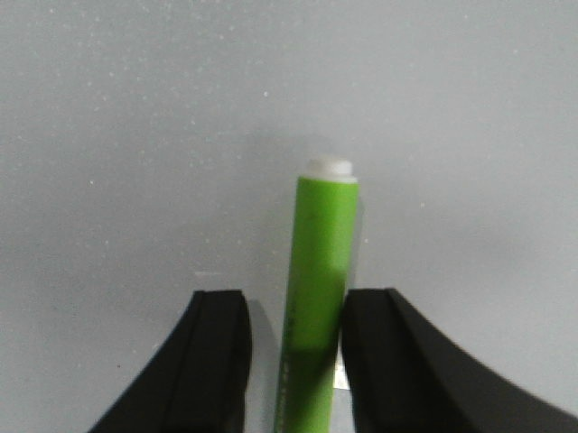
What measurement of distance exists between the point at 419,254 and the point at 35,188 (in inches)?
4.26

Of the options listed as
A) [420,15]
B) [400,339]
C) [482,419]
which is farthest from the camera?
[420,15]

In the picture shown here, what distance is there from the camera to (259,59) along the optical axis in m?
0.12

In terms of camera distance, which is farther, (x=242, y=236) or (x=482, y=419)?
(x=242, y=236)

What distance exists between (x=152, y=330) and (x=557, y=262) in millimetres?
117

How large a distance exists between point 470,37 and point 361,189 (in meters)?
0.05

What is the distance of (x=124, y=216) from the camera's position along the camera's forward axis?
0.12m

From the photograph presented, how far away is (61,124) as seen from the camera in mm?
121

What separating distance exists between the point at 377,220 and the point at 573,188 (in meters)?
0.05

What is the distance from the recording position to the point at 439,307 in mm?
128

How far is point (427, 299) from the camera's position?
128 mm

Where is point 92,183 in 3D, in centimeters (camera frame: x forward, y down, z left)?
(12.3, -0.6, 5.3)

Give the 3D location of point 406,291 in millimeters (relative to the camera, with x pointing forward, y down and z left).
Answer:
(127, 24, -34)

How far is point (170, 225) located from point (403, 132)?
0.07 metres

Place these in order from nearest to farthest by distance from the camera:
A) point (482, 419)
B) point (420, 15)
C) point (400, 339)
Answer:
1. point (482, 419)
2. point (400, 339)
3. point (420, 15)

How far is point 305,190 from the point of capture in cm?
10.1

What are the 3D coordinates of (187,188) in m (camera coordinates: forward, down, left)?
(0.123, -0.005, 0.027)

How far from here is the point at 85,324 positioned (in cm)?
12.9

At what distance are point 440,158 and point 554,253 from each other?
0.141 ft

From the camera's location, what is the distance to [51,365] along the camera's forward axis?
0.430 ft

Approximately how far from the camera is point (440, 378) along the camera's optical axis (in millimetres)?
75

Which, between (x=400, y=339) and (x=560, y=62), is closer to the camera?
(x=400, y=339)
